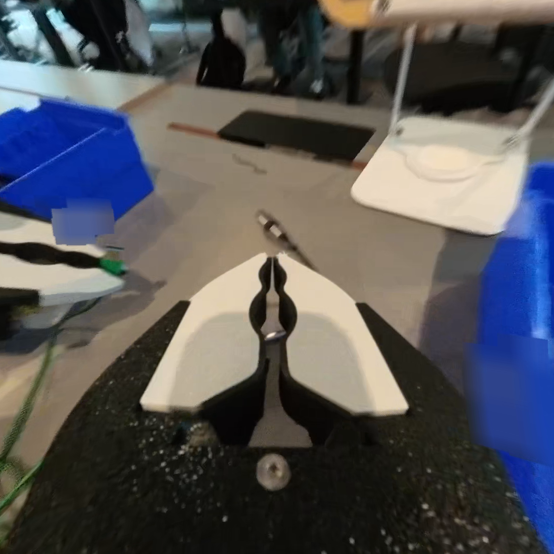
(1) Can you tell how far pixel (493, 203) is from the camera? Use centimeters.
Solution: 31.2 cm.
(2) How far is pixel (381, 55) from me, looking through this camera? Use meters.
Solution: 2.525 m.
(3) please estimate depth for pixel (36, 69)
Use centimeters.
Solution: 88.1 cm.
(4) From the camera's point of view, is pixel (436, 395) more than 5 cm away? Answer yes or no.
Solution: Yes.
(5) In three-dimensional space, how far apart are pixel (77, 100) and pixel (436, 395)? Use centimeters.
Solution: 89.8 cm.
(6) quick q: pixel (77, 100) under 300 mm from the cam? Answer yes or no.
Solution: No.
